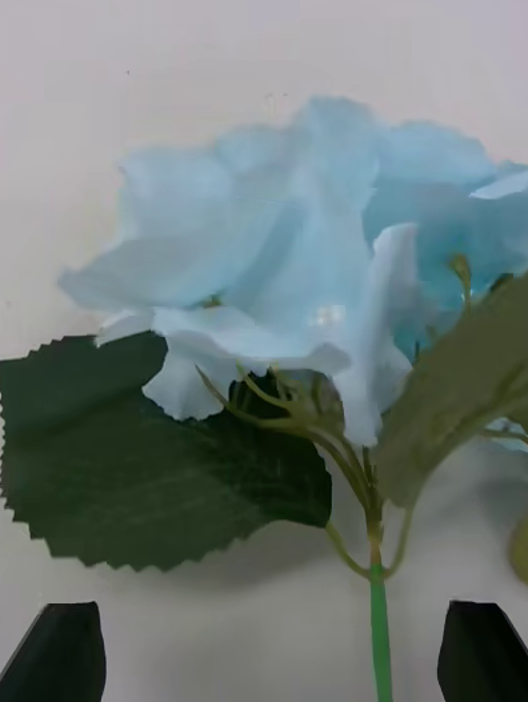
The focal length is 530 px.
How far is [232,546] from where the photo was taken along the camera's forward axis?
16.4 centimetres

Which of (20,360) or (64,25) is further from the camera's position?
(64,25)

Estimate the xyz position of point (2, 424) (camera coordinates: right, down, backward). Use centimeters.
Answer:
(-8.3, 2.3, -16.7)

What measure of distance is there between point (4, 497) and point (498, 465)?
160 millimetres

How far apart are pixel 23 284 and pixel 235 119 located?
102mm

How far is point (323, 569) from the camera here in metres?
0.164

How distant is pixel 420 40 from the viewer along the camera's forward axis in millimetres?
227

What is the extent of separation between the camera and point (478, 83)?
223 millimetres

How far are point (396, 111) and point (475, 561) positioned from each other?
176 mm

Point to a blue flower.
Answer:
(311, 240)

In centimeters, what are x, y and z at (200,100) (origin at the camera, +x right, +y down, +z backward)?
(-2.5, -9.9, -20.8)

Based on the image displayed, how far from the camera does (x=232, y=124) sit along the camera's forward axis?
0.676 feet

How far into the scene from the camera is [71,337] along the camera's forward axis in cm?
17.3

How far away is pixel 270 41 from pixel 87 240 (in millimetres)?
116

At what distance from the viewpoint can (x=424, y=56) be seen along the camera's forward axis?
0.225 m

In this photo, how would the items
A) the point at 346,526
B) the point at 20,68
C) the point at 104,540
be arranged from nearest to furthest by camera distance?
the point at 104,540
the point at 346,526
the point at 20,68

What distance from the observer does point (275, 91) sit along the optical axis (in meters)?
0.212

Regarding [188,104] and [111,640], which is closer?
[111,640]
